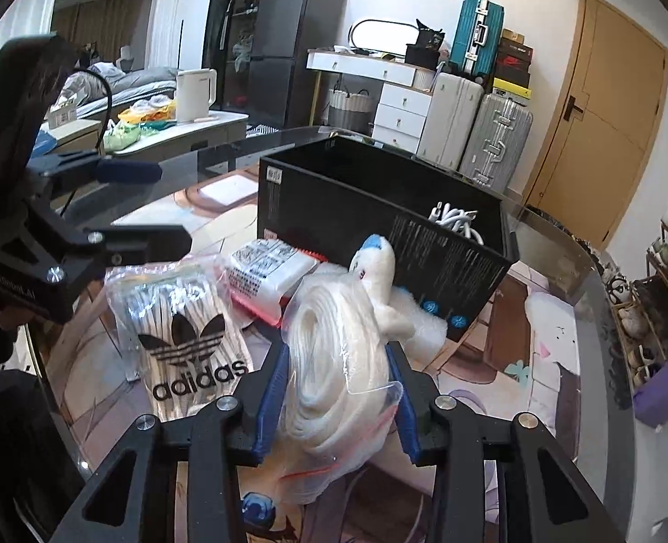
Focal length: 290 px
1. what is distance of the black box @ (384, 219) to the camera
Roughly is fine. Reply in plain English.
From the lens, the black box @ (384, 219) is about 17 cm away.
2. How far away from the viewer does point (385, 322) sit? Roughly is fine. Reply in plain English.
Measured from the camera, point (385, 322) is 12 cm away.
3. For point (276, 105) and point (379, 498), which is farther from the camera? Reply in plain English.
Of point (276, 105) and point (379, 498), the one with the larger depth is point (276, 105).
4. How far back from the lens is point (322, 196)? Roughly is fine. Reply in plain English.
The camera is separated from point (322, 196) by 18 cm.
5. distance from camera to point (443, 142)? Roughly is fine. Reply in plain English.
The depth of point (443, 142) is 162 cm.
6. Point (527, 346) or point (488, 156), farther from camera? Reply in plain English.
Comparing point (488, 156) and point (527, 346), the more distant object is point (488, 156).
